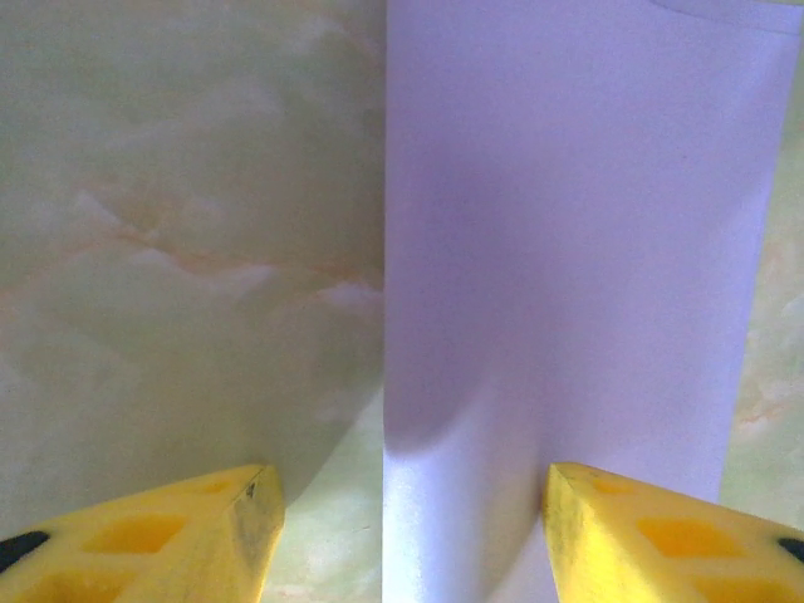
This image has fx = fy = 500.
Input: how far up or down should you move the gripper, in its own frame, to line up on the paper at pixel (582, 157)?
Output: Go 5.1 cm up.
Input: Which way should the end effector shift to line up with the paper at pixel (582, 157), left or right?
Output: Easy: right.
